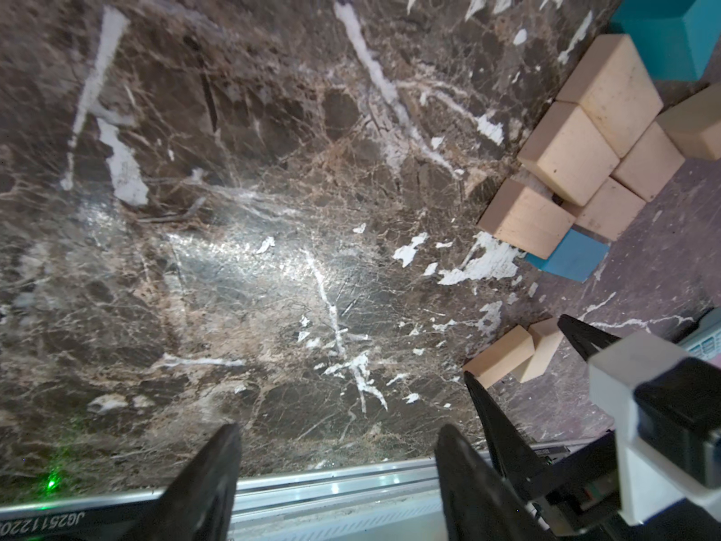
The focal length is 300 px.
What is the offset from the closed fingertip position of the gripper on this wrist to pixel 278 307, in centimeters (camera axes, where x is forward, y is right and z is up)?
(6.2, -3.6, 3.2)

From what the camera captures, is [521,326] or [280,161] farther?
[521,326]

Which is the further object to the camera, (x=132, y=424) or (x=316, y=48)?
(x=132, y=424)

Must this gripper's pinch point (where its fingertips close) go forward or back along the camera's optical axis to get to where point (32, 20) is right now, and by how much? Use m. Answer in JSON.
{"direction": "back", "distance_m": 0.020}

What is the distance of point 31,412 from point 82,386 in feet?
0.081

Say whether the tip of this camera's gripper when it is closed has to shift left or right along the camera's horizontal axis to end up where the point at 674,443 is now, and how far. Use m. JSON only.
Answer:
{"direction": "right", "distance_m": 0.127}

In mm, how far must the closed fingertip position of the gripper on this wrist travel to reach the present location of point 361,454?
214

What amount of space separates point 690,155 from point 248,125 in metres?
0.268

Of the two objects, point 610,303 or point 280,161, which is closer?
point 280,161

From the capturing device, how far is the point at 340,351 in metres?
0.195

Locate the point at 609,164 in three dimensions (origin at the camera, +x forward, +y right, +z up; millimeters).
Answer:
(183, 140, 56)

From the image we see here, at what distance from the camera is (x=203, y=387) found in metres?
0.164

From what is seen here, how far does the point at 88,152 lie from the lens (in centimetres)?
9.4

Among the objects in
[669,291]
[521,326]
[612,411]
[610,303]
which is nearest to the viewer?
[612,411]

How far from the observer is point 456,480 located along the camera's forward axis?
0.084 m

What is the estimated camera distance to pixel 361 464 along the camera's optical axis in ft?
0.951

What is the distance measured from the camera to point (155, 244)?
4.57 inches

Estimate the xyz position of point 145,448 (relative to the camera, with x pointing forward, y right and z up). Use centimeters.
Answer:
(17.0, -12.8, -9.9)

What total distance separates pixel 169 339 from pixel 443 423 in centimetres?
27.3

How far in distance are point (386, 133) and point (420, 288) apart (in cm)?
9.5

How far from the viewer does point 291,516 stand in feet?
0.926

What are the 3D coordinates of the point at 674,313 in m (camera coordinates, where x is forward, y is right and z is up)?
(0.410, 0.391, -0.050)

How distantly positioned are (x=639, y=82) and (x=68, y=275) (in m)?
0.269

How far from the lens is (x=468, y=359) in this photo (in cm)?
26.6

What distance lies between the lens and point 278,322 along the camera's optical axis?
16.2 centimetres

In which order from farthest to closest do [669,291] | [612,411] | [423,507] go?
[423,507] → [669,291] → [612,411]

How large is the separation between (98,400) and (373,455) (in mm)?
230
